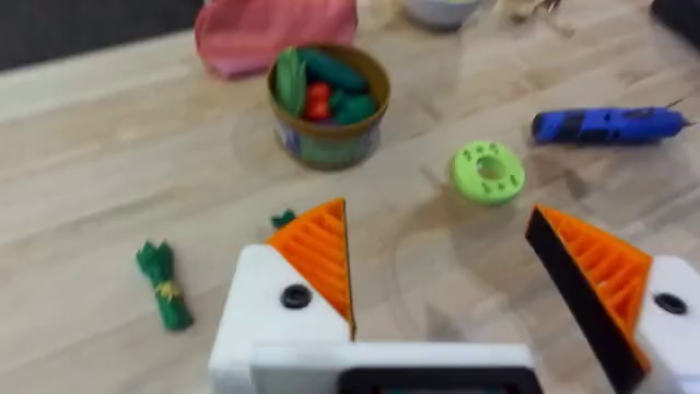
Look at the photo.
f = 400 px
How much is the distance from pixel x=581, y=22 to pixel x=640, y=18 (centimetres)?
12.1 centimetres.
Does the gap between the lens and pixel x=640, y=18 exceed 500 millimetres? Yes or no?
Yes.
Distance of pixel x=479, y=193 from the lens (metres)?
0.479 metres.
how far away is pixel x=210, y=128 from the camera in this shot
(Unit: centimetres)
52.6 centimetres.
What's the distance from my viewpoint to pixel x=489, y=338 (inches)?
16.5 inches.
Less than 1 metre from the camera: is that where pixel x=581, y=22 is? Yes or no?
Yes.
